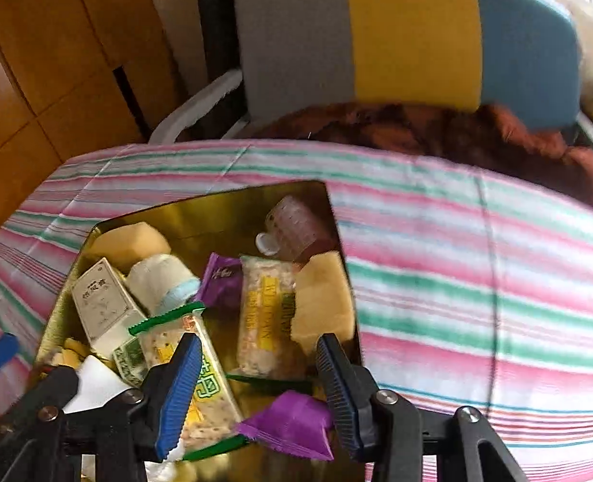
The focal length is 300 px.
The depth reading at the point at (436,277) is 247mm.
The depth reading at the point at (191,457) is 151mm.
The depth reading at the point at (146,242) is 266mm.
